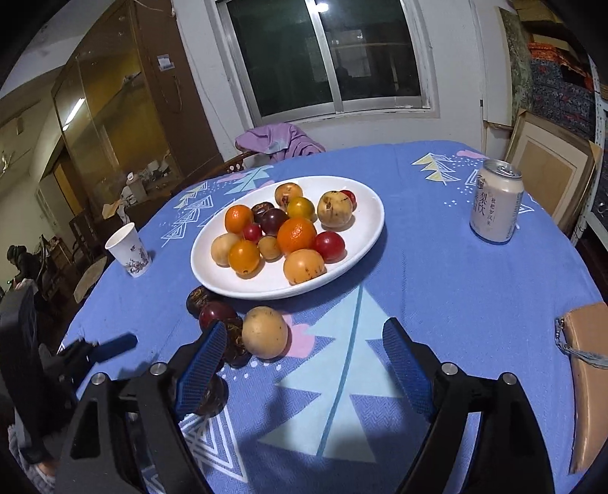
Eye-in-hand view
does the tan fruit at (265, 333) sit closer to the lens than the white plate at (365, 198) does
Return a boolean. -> true
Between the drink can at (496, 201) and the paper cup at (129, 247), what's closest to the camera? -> the drink can
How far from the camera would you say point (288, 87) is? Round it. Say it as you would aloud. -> one hundred sixteen centimetres
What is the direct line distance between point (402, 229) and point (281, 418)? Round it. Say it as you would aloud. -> twenty-five centimetres
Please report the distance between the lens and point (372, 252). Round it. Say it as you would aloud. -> twenty-six centimetres
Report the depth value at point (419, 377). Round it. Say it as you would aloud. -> seven centimetres
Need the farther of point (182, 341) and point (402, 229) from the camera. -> point (402, 229)
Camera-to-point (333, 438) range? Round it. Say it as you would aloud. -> thirteen centimetres
